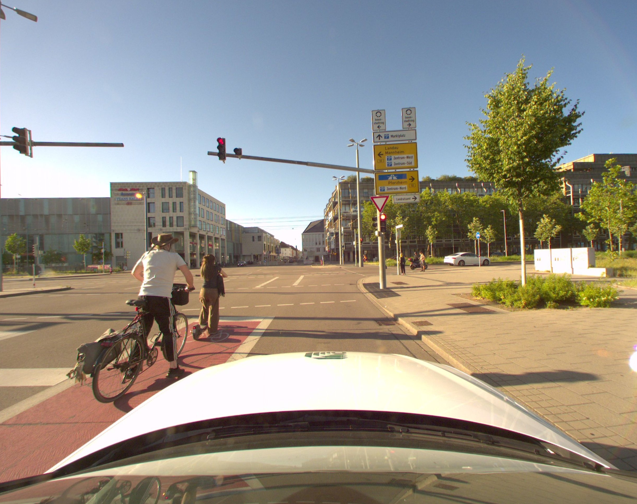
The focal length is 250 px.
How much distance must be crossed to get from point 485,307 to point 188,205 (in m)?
68.8

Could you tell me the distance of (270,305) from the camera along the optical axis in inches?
308

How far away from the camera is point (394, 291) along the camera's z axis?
33.2 ft

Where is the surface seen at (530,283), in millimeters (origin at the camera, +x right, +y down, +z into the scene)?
(6547, 975, 7704)

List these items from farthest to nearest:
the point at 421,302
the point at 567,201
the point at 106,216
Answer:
the point at 567,201 → the point at 106,216 → the point at 421,302

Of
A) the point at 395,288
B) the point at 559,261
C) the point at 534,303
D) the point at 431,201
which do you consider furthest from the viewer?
the point at 431,201

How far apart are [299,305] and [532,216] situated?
7330 centimetres

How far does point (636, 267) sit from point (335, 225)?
60727 mm

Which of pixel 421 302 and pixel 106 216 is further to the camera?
pixel 106 216

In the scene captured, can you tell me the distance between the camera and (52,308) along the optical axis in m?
8.20

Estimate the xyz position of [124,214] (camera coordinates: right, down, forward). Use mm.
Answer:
(-46033, -8685, 61328)

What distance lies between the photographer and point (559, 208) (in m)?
59.2

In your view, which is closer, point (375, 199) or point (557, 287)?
point (557, 287)

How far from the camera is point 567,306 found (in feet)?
19.1

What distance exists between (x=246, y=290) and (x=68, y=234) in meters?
73.8

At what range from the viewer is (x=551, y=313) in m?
5.39

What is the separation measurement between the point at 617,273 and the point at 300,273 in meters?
19.7

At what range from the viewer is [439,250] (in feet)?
236

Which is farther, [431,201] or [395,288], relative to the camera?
[431,201]

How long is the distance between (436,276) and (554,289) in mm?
8891

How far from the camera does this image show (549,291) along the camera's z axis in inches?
250

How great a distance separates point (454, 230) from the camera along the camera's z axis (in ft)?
226

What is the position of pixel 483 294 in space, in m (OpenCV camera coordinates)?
(5.04, 1.30, 7.65)
